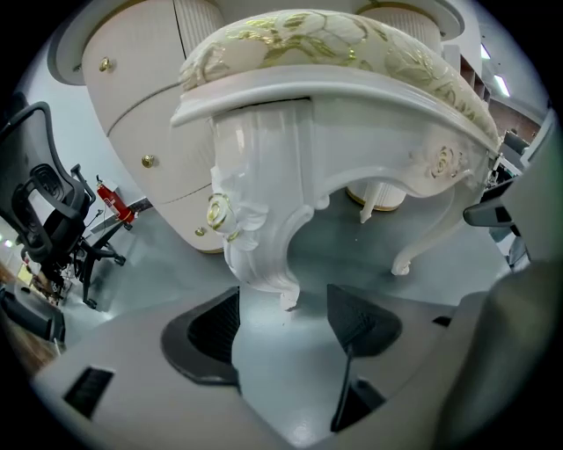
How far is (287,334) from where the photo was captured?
0.284 metres

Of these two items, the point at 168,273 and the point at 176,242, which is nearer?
the point at 168,273

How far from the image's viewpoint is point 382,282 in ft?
1.087

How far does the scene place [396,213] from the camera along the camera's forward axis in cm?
48.0

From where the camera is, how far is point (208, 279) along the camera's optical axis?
404 mm

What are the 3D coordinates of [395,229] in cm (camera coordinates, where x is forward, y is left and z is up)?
(43.5, -44.7, -2.6)

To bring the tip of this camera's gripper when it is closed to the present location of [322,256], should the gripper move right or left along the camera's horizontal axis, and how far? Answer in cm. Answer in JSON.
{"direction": "right", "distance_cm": 12.2}

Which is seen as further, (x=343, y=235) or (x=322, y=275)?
(x=343, y=235)

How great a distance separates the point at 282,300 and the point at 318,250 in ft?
0.660

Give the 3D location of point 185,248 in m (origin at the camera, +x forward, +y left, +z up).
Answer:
(0.487, 0.413, -0.106)

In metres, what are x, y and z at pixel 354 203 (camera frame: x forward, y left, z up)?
(0.533, -0.310, 0.087)

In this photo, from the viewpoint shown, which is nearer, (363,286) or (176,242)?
(363,286)

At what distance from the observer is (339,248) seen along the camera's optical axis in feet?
1.401

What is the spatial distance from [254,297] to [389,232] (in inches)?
20.80

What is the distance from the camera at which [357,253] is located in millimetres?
405

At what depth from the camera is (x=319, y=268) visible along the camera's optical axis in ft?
1.299

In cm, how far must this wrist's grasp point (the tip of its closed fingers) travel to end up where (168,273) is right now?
58.2

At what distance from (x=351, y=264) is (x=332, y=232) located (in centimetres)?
13.3

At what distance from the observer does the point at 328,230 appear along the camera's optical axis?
472 millimetres

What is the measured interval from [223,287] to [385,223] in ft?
2.112

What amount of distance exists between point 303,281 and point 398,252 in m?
0.357

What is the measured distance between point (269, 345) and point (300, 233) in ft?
1.199

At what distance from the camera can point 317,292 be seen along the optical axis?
13.82 inches

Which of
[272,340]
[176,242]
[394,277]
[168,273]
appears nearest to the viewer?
[272,340]

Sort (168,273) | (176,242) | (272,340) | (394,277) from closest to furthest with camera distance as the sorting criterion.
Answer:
(272,340) → (394,277) → (168,273) → (176,242)

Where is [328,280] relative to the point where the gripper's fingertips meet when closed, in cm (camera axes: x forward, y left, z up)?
(25.8, -13.0, -11.9)
